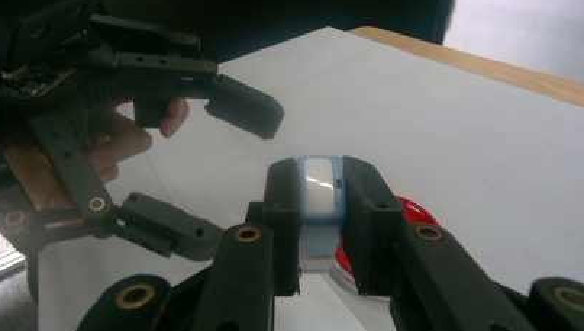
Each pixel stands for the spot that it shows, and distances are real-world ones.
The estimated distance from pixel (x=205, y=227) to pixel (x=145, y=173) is 0.229 m.
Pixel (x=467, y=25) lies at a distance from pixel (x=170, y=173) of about 1.696 m.
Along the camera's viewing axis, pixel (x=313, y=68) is 0.457 m out.
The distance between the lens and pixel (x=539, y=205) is 0.236 m.
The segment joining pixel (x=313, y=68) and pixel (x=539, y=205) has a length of 0.319 m.
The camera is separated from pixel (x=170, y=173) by 0.311 m.
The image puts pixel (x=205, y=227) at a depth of 0.117 m.
